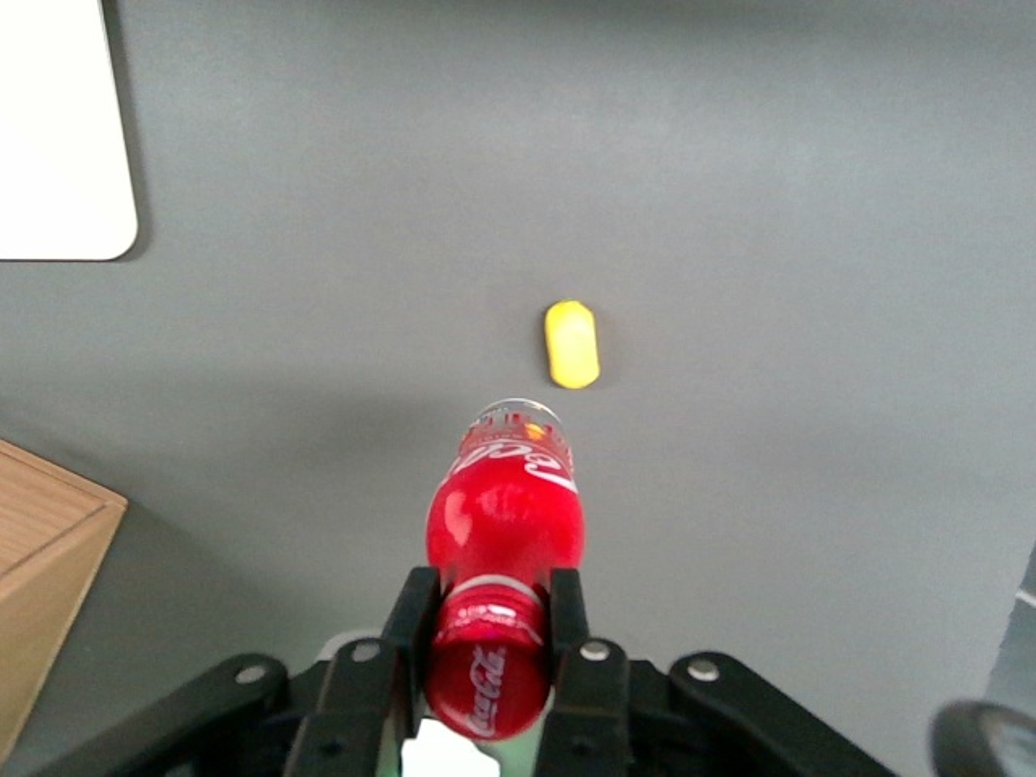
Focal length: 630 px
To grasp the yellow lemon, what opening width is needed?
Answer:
Approximately 4.8 centimeters.
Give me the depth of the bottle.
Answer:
Approximately 16.6 centimeters.
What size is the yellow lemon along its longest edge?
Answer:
Approximately 8.2 centimeters.
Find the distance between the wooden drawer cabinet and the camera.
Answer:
Approximately 50.6 centimeters.
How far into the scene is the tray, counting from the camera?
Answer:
Approximately 52.6 centimeters.
